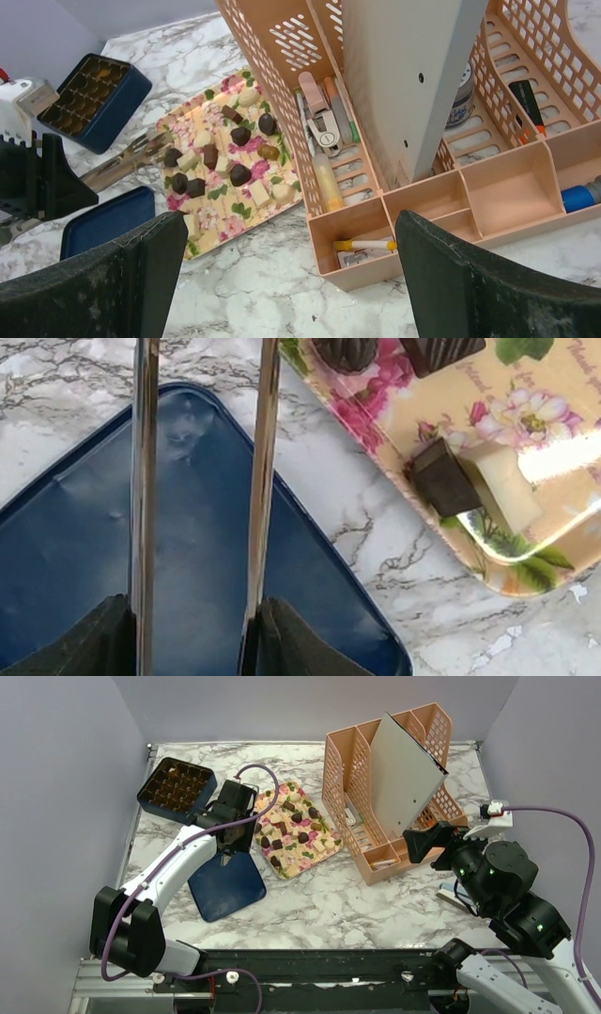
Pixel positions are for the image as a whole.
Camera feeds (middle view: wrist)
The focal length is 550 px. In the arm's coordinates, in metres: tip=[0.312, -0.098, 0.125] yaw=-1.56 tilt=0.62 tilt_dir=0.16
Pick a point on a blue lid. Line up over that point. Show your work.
Blue lid: at (188, 547)
Going straight down, the gripper lands at: (230, 520)
Offset right in the image ≈ -0.020 m
Offset up in the image ≈ -0.014 m
Image right, in the arm's axes = (cos(yaw), sin(yaw)) = (cos(-1.56), sin(-1.56)) = (0.011, -1.000)
Image up, in the arm's axes = (-sin(yaw), cos(yaw)) = (1.000, 0.011)
Move = offset right × image right + offset up × image up = -0.020 × (0.011, -1.000) + (-0.014) × (1.000, 0.011) = (-0.014, 0.020) m
Goal = tip + move = (0.312, -0.098) + (-0.014, 0.020) = (0.298, -0.078) m
Length of the move = √((-0.014)² + 0.020²) = 0.024 m
Lined up already (within 0.02 m)? 0.024 ≥ 0.02, so no
